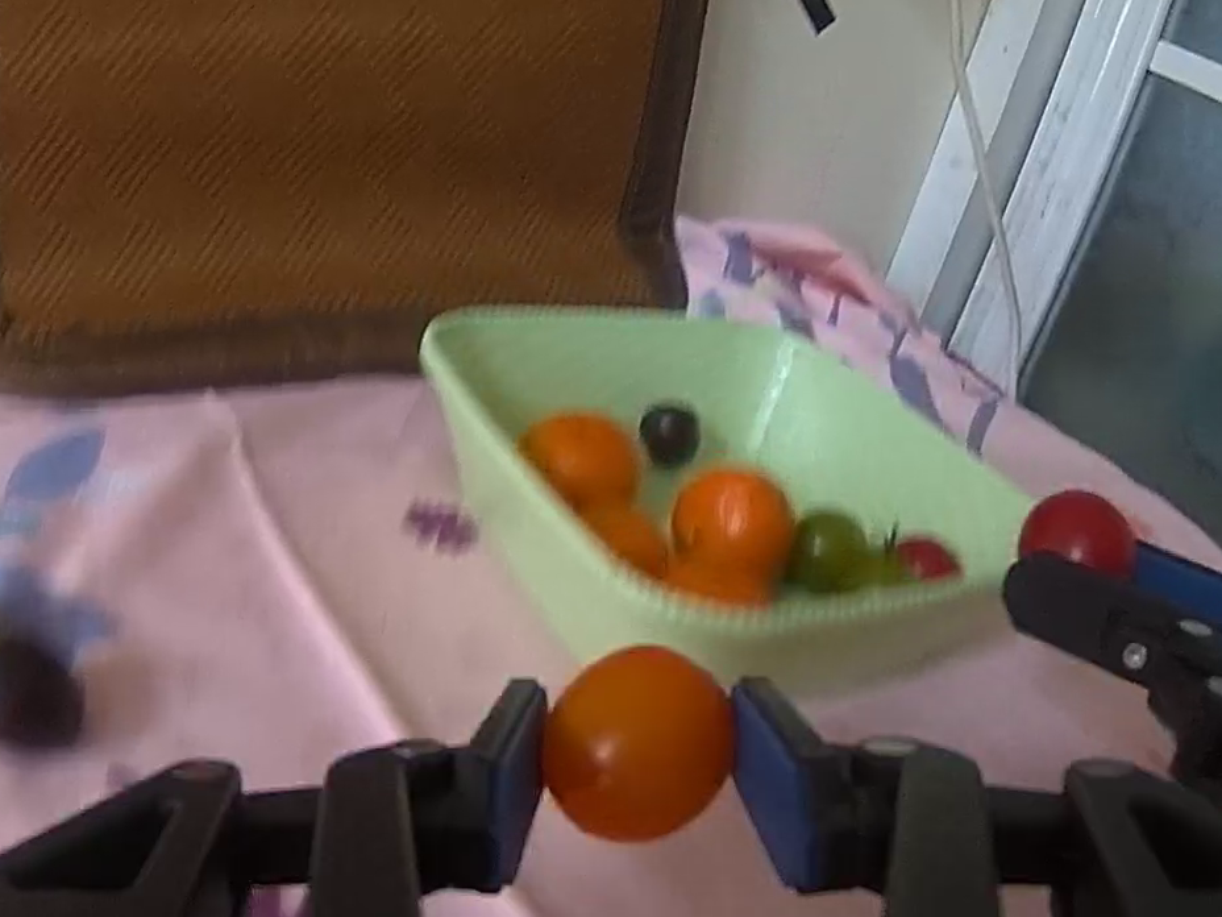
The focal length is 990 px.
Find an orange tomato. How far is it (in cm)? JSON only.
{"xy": [639, 745], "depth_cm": 13.9}
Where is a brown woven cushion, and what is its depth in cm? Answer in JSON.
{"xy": [314, 3], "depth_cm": 37.1}
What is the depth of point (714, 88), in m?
0.544
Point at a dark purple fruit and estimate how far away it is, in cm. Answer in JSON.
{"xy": [26, 692], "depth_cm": 17.9}
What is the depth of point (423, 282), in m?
0.459
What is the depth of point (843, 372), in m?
0.385
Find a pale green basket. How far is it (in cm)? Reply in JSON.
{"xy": [761, 622], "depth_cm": 22.0}
